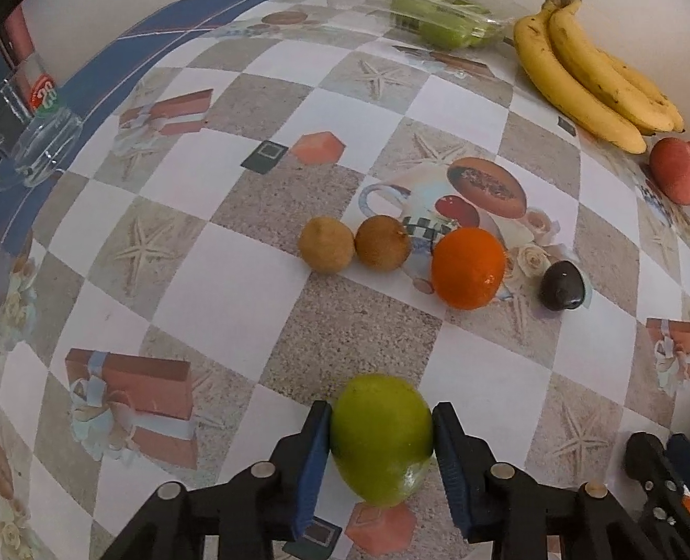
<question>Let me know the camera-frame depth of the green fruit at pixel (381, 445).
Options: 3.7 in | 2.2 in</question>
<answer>3.7 in</answer>
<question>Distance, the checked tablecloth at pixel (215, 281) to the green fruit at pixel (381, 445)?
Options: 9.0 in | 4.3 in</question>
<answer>4.3 in</answer>
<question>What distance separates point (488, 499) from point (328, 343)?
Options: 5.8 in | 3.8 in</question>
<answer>3.8 in</answer>
